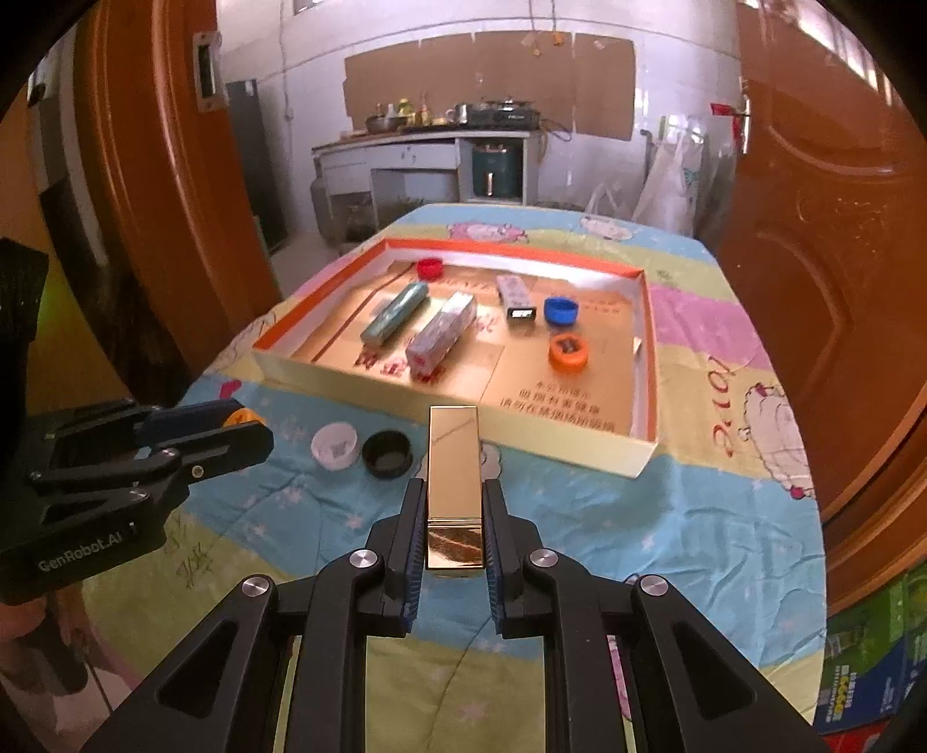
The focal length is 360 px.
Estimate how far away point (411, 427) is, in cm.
23.2
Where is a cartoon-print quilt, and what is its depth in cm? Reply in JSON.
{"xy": [719, 513], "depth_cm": 16.5}
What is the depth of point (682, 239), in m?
0.492
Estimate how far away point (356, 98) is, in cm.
168.9
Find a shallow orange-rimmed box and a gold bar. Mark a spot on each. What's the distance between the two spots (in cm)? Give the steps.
Shallow orange-rimmed box: pixel (594, 448), depth ≈ 18.6 cm
Gold bar: pixel (455, 487), depth ≈ 11.3 cm
Difference in the image plane ≈ 7.6 cm
Depth difference = 18.6 - 11.3 = 7.3 cm
Total distance = sqrt(difference in the image plane^2 + depth difference^2) = sqrt(7.6^2 + 7.3^2) = 10.5 cm
